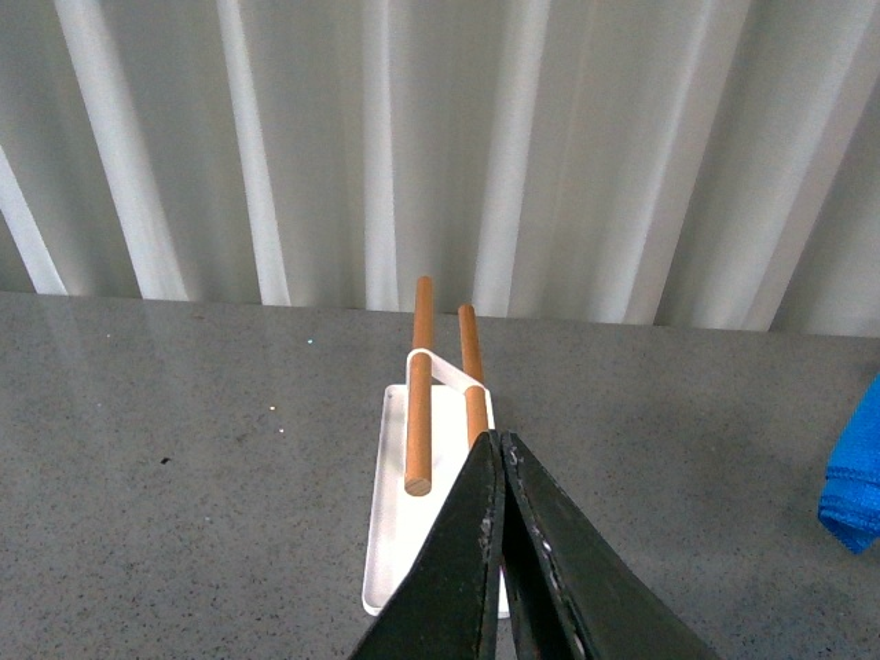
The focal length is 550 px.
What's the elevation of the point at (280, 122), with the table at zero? 236 mm.
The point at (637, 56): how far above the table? 317 mm.
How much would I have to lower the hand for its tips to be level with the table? 277 mm.
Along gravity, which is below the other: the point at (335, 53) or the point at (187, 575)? The point at (187, 575).
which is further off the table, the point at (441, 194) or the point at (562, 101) The point at (562, 101).
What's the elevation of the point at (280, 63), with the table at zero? 293 mm.
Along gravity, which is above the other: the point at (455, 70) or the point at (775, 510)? The point at (455, 70).
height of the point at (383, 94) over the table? 269 mm.
